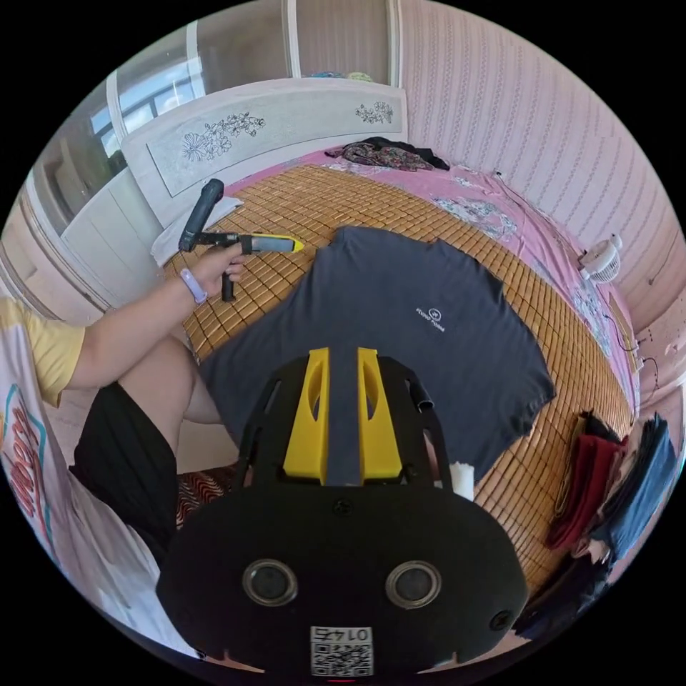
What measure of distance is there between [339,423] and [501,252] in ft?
2.945

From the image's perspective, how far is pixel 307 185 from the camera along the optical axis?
2.748 ft

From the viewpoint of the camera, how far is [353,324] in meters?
0.468

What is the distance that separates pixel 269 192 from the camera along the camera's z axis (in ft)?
2.701

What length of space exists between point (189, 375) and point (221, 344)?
0.414 feet

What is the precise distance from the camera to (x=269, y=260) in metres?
0.571

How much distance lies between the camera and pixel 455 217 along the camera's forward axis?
716 millimetres

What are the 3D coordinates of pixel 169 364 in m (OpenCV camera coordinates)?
(-0.445, 0.037, 0.399)

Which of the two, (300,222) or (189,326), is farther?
(300,222)

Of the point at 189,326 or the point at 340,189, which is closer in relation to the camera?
the point at 189,326

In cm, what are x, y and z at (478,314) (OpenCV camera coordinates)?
(38.3, -10.0, 48.6)

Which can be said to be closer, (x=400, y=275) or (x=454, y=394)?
(x=454, y=394)

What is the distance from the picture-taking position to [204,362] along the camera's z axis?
435mm

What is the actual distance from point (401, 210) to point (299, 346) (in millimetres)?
726

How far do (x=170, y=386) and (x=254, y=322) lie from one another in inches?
10.58

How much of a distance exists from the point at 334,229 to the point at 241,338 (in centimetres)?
49.0

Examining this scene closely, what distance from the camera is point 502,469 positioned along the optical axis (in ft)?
1.029

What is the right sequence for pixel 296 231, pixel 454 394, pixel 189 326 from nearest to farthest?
1. pixel 454 394
2. pixel 189 326
3. pixel 296 231

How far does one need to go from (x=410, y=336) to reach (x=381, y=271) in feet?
0.716

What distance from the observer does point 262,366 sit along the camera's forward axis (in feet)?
1.395

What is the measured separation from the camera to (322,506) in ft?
0.145

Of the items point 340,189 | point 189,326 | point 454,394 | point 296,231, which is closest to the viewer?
point 454,394

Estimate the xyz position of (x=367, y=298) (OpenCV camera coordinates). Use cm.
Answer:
(6.3, -13.1, 50.0)
